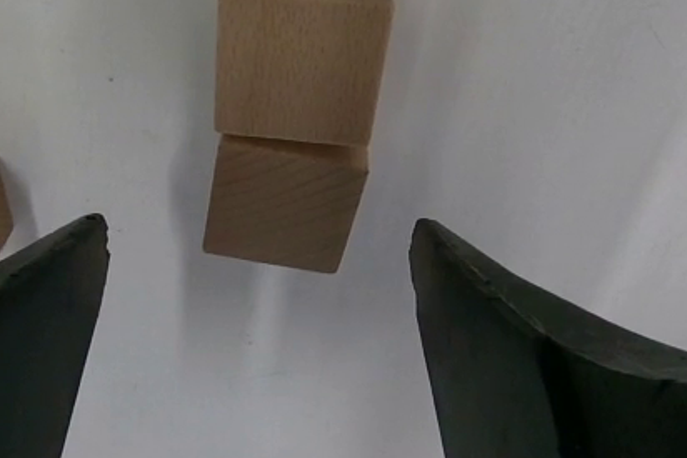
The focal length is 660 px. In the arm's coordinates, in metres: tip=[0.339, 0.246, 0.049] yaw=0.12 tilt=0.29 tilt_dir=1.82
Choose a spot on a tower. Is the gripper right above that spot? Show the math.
Tower: pixel (292, 20)
Where the gripper would land: (256, 231)
Error right in the image: about 0.008 m
Error up in the image: about 0.054 m
Image right, in the arm's axes = (cos(yaw), sin(yaw)) = (cos(0.12), sin(0.12)) = (0.993, 0.120)
Image up, in the arm's axes = (-sin(yaw), cos(yaw)) = (-0.120, 0.993)
Move = error right * image right + error up * image up = 0.008 * (0.993, 0.120) + 0.054 * (-0.120, 0.993) = (0.001, 0.055) m
New position = tip + move = (0.339, 0.246) + (0.001, 0.055) = (0.340, 0.301) m
Length of the move = sqrt(0.001^2 + 0.055^2) = 0.055 m
Lined up (within 0.02 m)? 0.055 >= 0.02, so no
